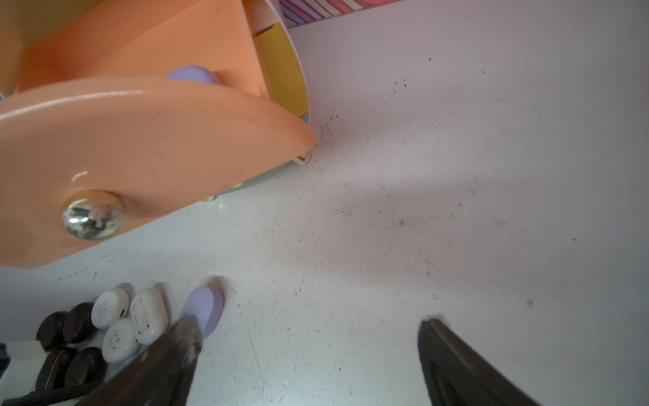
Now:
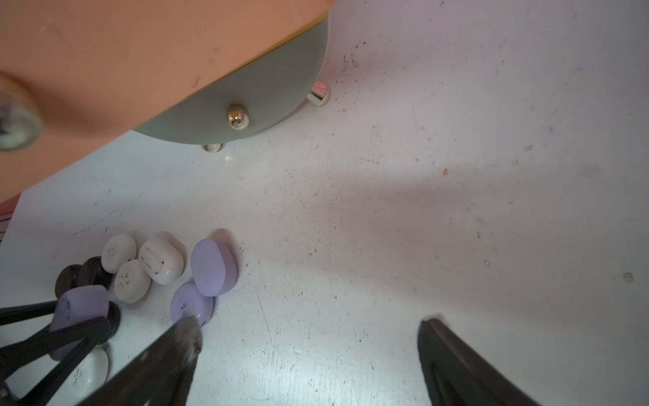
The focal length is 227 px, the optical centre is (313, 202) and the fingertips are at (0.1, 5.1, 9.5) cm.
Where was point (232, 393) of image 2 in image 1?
out of view
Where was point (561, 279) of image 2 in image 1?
[487, 307]
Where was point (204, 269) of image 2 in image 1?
[198, 313]
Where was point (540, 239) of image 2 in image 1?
[471, 275]
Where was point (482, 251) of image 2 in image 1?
[431, 286]
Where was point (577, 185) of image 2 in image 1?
[493, 234]
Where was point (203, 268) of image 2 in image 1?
[196, 311]
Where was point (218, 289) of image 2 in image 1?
[211, 330]
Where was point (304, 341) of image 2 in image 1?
[291, 373]
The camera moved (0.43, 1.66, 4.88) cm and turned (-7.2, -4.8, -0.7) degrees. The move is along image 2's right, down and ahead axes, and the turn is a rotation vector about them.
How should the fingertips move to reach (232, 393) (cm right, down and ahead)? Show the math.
Match in image 1: out of view, so can't triangulate
Depth ≈ 22.4 cm
Right of the camera ≈ -7.9 cm
Down from the camera ≈ 17.5 cm
From the fingertips = (right, down, depth) - fingertips = (-7.9, 17.5, 22.4) - (0.1, 5.1, 9.5) = (-8.0, 12.4, 12.9) cm
Between the fingers? no
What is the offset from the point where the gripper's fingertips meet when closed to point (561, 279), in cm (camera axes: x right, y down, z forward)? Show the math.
Match in image 1: (487, 307)
Lens distortion: small
Without the rotation = (487, 307) rotated by (7.2, 4.8, 0.7) degrees = (508, 282)
Shift in x = 508 - 561 = -53 px
Pixels from centre = 508 - 313 = 195 px
Depth = (focal length * move right - pixels from centre * move ahead) / shift = (227 * 0.43 - 195 * 4.88) / (-53) = (97.61 - 951.6) / (-53) = -853.99 / (-53) = 16.1 cm
Right of the camera ≈ 17.7 cm
Down from the camera ≈ 5.1 cm
From the fingertips = (right, down, depth) - fingertips = (17.7, 5.1, 16.1) - (0.1, 5.1, 9.5) = (17.6, 0.0, 6.6) cm
Between the fingers? no
